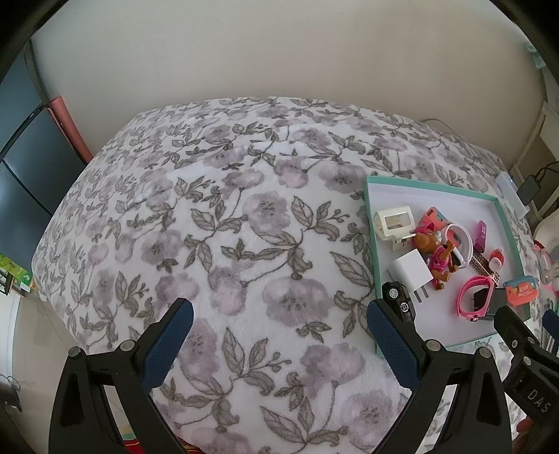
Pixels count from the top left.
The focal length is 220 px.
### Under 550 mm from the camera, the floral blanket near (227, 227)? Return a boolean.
true

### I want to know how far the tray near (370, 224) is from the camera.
240 mm

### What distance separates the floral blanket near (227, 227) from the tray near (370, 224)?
186 mm

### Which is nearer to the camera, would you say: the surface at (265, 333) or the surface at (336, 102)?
the surface at (265, 333)

